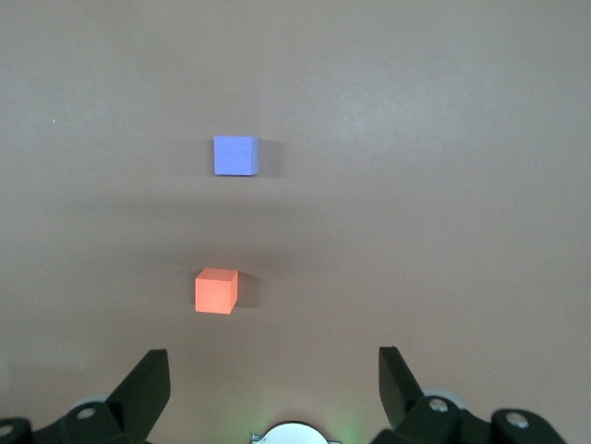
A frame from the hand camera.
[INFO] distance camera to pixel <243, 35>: 583 millimeters
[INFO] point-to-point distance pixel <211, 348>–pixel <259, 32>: 580 millimeters
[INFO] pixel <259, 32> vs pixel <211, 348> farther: pixel <211, 348>
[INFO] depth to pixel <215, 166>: 562 millimeters
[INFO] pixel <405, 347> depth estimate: 673 millimeters
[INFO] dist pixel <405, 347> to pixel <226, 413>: 388 millimeters
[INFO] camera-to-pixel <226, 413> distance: 730 millimeters
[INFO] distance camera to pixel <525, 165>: 593 millimeters
